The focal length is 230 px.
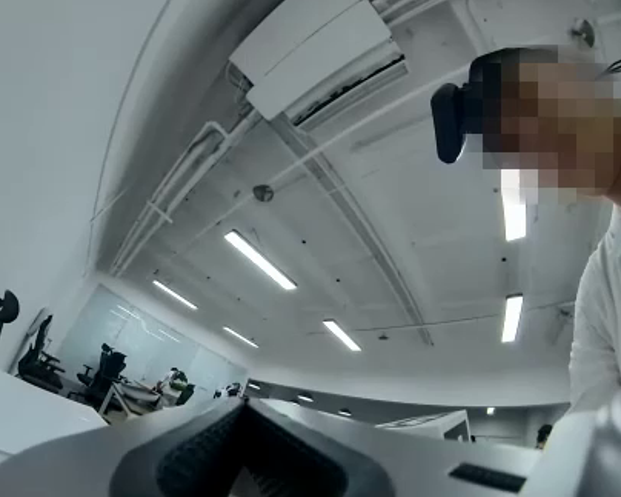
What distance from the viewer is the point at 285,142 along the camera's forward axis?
6.960 ft

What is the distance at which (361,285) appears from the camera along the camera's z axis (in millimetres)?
3700

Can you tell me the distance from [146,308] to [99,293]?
1.129 m

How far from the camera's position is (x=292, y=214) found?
3.046m

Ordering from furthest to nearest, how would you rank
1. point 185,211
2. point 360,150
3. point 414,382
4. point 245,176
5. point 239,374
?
point 239,374
point 414,382
point 185,211
point 245,176
point 360,150

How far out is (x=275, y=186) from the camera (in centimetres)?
277.6

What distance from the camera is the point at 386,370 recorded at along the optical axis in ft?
14.571

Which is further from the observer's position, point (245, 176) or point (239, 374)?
point (239, 374)

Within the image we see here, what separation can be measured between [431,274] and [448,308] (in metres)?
0.868

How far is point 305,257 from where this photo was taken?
3.569 meters

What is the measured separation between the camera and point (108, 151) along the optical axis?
1075mm

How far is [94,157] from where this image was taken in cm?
95.1

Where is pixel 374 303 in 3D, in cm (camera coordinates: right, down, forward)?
(109.8, 90.2, 393.4)

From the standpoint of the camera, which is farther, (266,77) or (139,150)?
(139,150)

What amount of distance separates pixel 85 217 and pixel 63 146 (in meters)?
1.198

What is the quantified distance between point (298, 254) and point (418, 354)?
3.238 meters

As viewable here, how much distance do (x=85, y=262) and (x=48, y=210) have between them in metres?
2.439

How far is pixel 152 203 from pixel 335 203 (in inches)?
77.93

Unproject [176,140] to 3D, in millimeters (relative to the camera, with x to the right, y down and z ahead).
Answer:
(-1389, -1252, 2208)

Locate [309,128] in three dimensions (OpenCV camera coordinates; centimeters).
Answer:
(2.4, -84.3, 161.6)

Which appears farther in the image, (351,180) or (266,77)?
(351,180)

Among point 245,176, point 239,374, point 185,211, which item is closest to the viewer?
point 245,176

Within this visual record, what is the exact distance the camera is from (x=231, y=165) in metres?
2.639
